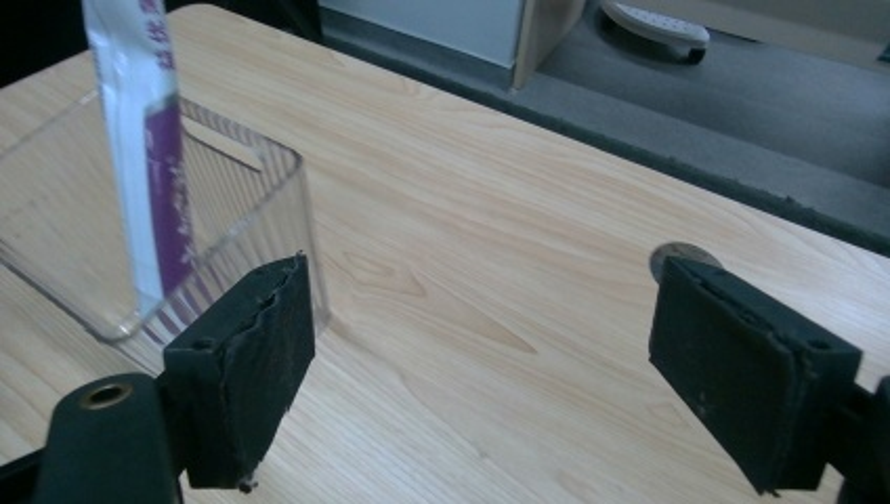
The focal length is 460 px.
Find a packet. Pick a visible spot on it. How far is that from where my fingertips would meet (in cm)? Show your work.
Where the fingertips would meet: at (480, 278), depth ≈ 11.2 cm
Packet: at (141, 148), depth ≈ 19.0 cm
Ahead = object depth - fingertip depth = 19.0 - 11.2 = 7.8 cm
Right of the fingertips ≈ -13.6 cm
Down from the fingertips ≈ -5.0 cm
Distance = √(ahead² + right² + down²) = √(7.8² + (-13.6)² + (-5.0)²) = 16.5 cm
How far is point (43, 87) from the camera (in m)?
0.390
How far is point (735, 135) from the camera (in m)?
1.362
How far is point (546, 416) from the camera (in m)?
0.234
